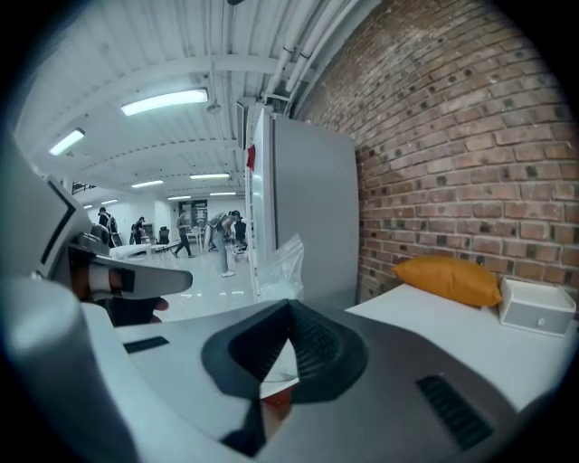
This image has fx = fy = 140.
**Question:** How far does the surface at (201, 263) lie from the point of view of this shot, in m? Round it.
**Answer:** 3.06m

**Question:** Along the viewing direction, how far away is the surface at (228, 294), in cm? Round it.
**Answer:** 178cm

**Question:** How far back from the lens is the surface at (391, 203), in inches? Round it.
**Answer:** 24in

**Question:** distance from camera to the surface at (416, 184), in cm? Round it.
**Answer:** 46cm

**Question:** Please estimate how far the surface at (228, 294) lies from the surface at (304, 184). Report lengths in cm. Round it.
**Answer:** 191cm

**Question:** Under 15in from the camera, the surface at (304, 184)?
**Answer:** no

